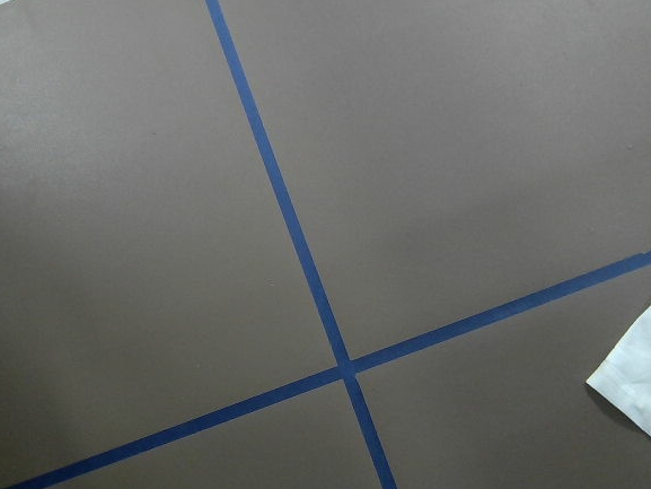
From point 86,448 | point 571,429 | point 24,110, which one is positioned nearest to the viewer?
point 571,429

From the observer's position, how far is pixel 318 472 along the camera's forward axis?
38.1cm

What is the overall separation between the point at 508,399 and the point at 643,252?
5.72 inches

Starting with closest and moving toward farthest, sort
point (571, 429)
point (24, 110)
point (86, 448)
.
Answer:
point (571, 429)
point (86, 448)
point (24, 110)

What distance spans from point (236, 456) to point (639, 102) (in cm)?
40.3

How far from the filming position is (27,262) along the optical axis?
1.382ft

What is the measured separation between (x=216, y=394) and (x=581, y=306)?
276 mm

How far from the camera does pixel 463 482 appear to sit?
14.64 inches

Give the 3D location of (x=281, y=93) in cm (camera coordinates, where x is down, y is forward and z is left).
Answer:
(-12.2, 42.4, 3.6)

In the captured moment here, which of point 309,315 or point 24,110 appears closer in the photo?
point 309,315

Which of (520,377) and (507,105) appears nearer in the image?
(520,377)

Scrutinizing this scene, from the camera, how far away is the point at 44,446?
1.311ft

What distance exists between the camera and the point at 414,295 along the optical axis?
393 millimetres

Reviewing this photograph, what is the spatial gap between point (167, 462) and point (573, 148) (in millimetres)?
385

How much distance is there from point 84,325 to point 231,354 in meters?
0.12

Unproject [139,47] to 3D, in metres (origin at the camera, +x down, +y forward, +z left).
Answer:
(-0.165, 0.440, 0.157)

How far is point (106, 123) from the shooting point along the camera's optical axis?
43.3 cm

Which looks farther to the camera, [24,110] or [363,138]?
[24,110]

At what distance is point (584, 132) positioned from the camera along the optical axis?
0.40m

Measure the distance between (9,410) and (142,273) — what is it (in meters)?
0.15

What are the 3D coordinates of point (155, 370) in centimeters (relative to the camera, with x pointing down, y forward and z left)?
(9.7, 40.1, 13.1)

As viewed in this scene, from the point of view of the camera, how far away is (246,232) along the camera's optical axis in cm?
41.0

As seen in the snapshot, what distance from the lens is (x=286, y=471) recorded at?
383 millimetres
